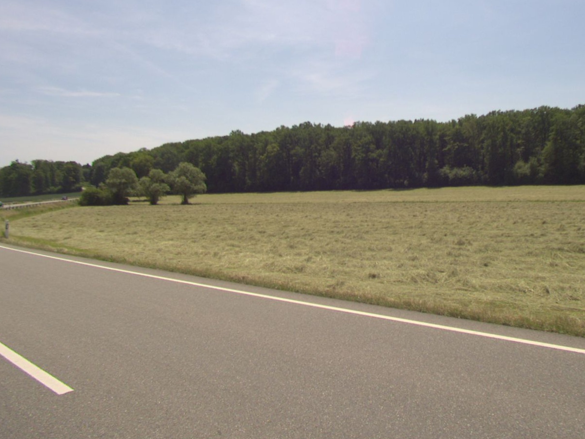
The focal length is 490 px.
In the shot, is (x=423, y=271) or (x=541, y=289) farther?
(x=423, y=271)

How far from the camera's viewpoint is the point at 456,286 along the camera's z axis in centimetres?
1328

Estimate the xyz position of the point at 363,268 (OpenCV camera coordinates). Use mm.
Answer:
(2671, 1773, 17923)

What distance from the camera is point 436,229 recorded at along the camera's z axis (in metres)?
35.1

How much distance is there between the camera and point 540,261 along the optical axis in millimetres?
17091

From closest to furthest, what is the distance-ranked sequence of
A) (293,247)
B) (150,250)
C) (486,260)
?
(486,260), (293,247), (150,250)

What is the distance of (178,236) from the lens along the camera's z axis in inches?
1497

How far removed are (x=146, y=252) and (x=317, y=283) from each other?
15.6 m

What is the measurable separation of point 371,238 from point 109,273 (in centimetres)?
2009

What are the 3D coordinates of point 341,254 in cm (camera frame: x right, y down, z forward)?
(219, 150, 2150)

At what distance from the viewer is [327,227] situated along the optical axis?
42.2 meters

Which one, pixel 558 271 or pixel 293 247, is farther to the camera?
pixel 293 247

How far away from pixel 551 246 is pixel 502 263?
15.4 ft

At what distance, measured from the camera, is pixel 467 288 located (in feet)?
42.4

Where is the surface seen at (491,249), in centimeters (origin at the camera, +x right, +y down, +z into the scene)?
(867, 127, 2044)

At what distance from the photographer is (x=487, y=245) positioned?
2273 cm

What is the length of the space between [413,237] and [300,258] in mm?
11489

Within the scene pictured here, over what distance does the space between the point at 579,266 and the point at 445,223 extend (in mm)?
24845

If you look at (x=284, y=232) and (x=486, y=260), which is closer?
(x=486, y=260)

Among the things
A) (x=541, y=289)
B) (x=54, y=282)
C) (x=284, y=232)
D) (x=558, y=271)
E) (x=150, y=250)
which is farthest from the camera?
(x=284, y=232)

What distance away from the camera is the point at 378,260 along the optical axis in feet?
65.5

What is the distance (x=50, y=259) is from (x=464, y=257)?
14.9 m

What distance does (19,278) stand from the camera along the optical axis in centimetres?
1224
